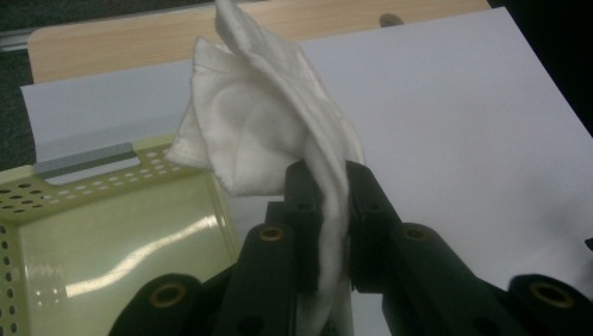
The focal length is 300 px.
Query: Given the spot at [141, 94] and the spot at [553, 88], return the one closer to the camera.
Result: The spot at [141, 94] is nearer the lens.
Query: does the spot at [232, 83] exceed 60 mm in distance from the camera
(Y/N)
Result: Y
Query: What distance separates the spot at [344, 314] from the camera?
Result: 88 mm, roughly.
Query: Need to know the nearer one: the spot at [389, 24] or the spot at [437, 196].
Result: I'd say the spot at [437, 196].
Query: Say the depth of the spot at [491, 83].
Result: The spot at [491, 83] sits about 519 mm away.
